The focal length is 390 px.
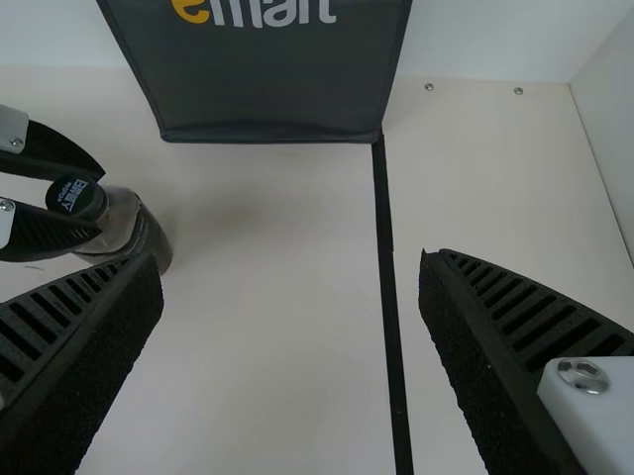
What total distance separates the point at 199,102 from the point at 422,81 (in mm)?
336

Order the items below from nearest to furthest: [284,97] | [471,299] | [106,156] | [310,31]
[471,299]
[310,31]
[284,97]
[106,156]

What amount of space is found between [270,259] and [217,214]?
9.1cm

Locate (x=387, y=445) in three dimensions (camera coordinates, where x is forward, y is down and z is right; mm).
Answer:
(382, 206, 69)

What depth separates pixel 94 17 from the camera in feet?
1.66

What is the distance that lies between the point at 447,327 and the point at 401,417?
1.131ft

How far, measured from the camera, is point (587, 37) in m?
0.53

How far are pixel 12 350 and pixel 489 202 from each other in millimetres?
522

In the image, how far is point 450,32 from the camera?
20.77 inches

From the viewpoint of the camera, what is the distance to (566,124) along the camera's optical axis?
1.869 feet

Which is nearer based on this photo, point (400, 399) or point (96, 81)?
point (400, 399)

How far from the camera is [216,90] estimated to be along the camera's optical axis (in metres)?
0.45

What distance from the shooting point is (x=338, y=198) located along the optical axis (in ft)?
1.64

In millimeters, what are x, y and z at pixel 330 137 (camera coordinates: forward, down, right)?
(524, -135, 17)

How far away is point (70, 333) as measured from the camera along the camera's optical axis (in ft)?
0.25

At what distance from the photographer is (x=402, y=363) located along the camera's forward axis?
41.6 centimetres

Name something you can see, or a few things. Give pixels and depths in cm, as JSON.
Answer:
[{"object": "round black cap", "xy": [76, 197], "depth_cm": 30.1}]

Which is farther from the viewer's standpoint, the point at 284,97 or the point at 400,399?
the point at 284,97
